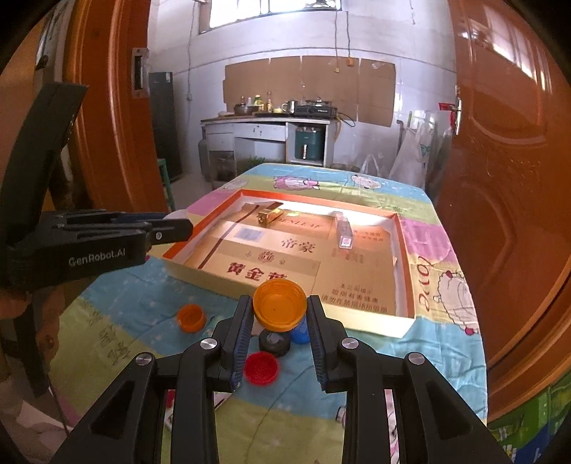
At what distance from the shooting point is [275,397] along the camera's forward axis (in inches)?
5.97

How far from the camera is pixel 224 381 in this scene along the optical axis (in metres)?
0.060

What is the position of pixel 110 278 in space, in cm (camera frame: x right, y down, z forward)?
(-25.8, 5.1, 25.6)

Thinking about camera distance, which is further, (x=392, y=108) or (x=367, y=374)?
(x=392, y=108)

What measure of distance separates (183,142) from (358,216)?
9.725 ft

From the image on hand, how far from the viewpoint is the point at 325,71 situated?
1572mm

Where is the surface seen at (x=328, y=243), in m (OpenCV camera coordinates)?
(0.068, -0.001, 0.316)

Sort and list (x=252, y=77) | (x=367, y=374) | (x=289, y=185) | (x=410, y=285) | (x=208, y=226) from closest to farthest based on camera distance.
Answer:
(x=367, y=374) < (x=410, y=285) < (x=208, y=226) < (x=289, y=185) < (x=252, y=77)

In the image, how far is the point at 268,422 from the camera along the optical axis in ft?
0.437

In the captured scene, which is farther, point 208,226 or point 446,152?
point 446,152

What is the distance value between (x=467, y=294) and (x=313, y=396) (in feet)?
0.846

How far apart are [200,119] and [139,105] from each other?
255.2 centimetres

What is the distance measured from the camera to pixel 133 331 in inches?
7.65

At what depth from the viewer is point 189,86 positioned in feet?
6.849

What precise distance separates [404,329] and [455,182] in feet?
2.909

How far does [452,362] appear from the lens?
15.5cm

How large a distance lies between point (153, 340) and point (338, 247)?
0.873 feet

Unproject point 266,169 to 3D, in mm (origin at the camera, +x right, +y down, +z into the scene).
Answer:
(-46, -234, 655)

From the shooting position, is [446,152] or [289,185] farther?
[446,152]

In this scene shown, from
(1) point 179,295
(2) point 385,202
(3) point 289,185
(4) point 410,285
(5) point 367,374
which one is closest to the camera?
(5) point 367,374

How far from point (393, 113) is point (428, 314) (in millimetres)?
2062

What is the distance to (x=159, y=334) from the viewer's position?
0.197 m

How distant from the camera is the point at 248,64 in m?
1.744
